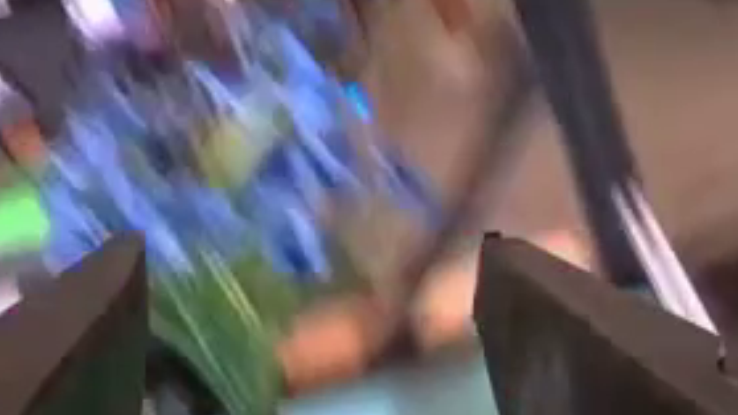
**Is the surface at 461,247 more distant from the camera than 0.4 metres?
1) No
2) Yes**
2

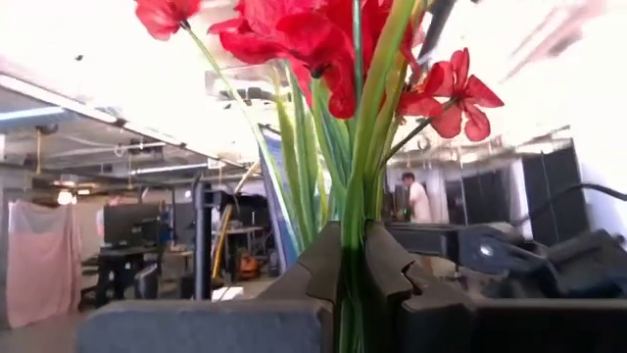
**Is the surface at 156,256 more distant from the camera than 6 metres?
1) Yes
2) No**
2

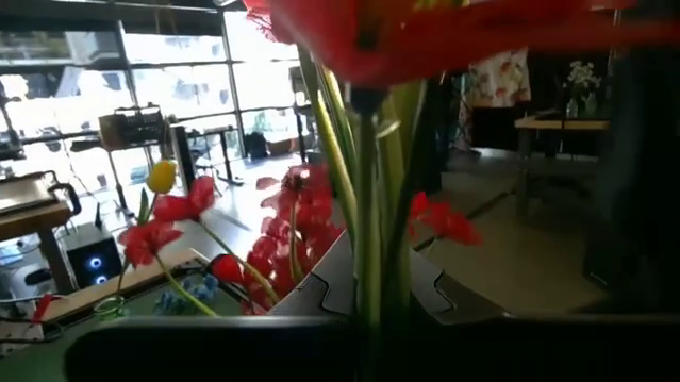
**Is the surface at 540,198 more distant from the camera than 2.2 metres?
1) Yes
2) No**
1

